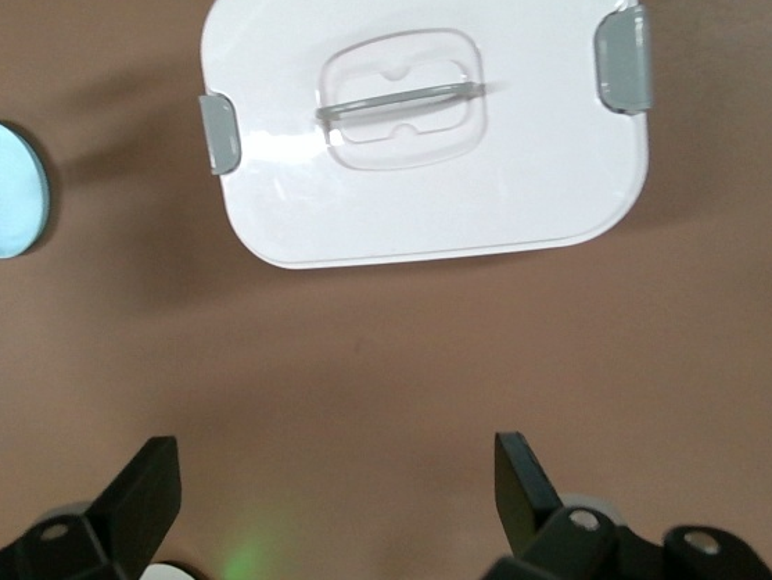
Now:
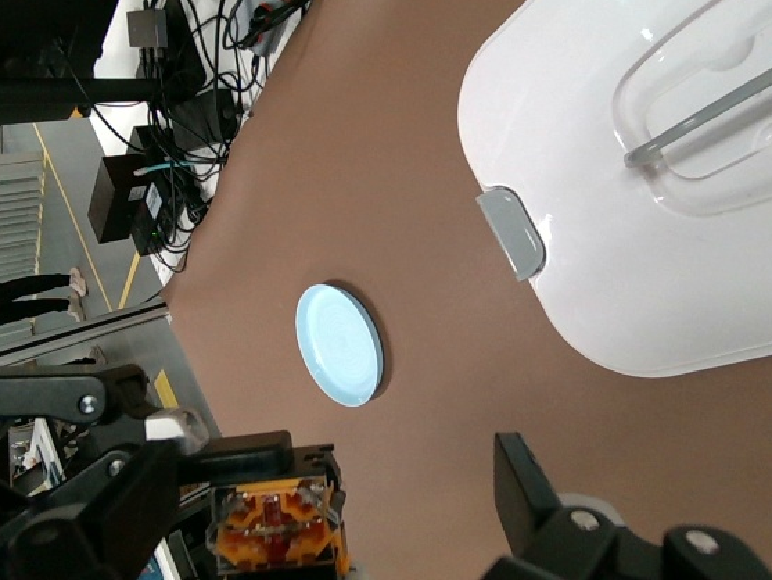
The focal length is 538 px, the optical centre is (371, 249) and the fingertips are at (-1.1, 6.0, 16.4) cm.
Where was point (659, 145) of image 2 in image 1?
[339, 110]
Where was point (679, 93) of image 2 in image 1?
[362, 82]
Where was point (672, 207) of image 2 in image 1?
[334, 155]
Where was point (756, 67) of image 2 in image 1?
[404, 86]
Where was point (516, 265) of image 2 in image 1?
[214, 162]
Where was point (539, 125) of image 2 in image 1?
[268, 61]
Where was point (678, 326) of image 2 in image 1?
[312, 236]
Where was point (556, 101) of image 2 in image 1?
[285, 49]
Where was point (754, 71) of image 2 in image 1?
[403, 88]
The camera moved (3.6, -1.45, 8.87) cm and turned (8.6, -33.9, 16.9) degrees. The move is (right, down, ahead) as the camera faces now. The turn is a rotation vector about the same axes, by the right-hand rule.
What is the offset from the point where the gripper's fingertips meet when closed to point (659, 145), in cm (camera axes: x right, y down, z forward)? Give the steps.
Same point in image 1: (339, 110)
Lens distortion: small, but the parallax is too slight for a reliable depth
Depth ≈ 25.1 cm
Right of the camera = (x − centre x) × depth / focal length = (659 − 371) × 25.1 / 538 = 13.4 cm
Down from the camera = (y − centre y) × depth / focal length = (145 − 249) × 25.1 / 538 = -4.9 cm
From the fingertips = (right, down, depth) − fingertips = (13.4, -4.9, 25.1) − (-1.1, 6.0, 16.4) = (14.5, -10.9, 8.7) cm
Between the fingers? no
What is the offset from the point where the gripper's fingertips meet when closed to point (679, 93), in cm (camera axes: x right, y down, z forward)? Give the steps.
Same point in image 1: (362, 82)
Lens distortion: small, but the parallax is too slight for a reliable depth
Depth ≈ 27.5 cm
Right of the camera ≈ 15.9 cm
Down from the camera ≈ -8.0 cm
From the fingertips = (right, down, depth) − fingertips = (15.9, -8.0, 27.5) − (-1.1, 6.0, 16.4) = (17.0, -14.0, 11.1) cm
Between the fingers? no
